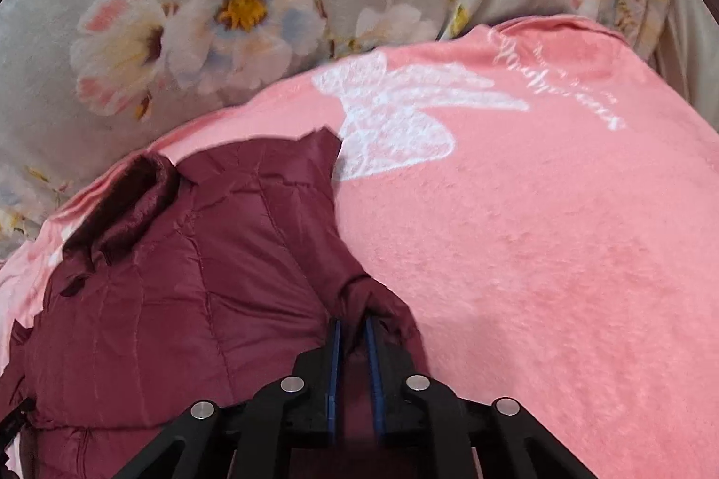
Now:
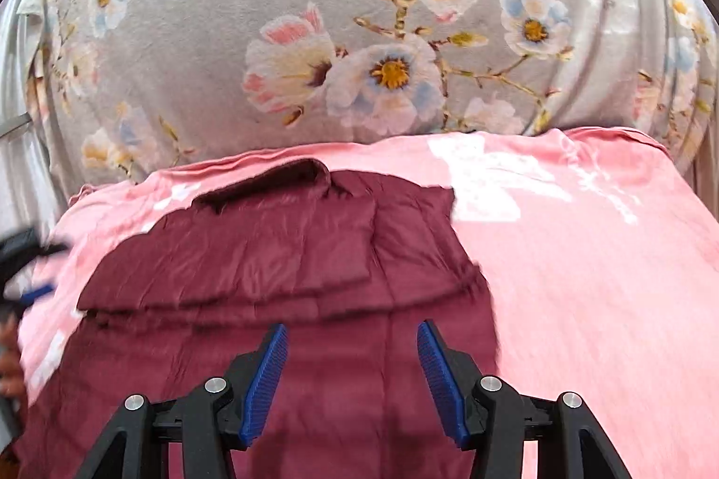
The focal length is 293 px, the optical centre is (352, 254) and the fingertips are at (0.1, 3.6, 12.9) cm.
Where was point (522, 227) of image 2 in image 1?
[462, 164]
